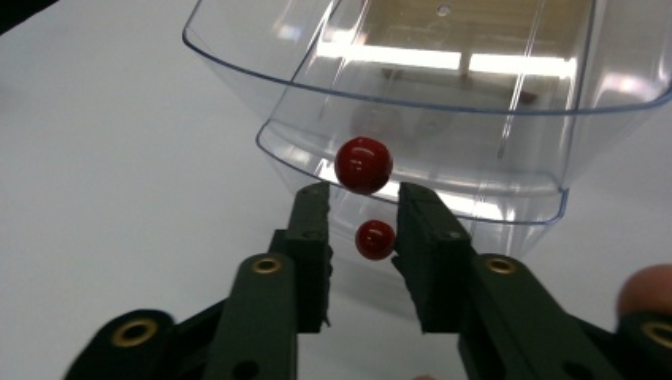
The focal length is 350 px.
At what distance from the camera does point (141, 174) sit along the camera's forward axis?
9.52 inches

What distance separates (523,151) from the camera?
20.5 centimetres

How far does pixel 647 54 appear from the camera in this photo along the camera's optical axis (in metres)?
0.239

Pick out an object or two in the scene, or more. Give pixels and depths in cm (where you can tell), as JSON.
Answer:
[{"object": "larger red glossy ball", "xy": [363, 165], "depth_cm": 10.5}, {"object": "clear curved plastic cover", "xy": [476, 78]}]

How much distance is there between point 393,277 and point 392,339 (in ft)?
0.095

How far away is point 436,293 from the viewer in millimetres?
76

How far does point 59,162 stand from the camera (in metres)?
0.264

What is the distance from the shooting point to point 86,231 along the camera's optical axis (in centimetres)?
21.8

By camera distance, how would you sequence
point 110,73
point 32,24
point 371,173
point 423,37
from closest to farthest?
point 371,173 → point 423,37 → point 110,73 → point 32,24

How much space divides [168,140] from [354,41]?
0.569 ft

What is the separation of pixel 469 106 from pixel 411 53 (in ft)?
0.244

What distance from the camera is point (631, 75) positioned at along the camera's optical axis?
0.229 metres

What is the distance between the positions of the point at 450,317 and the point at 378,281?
93 mm

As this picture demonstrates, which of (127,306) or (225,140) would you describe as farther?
(225,140)

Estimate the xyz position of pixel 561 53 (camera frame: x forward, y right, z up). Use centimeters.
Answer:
(24.9, 16.5, 10.0)

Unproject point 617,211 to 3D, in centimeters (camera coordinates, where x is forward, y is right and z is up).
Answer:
(17.3, 14.2, -1.1)

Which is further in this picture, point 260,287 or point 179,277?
point 179,277

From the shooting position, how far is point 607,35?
0.834ft
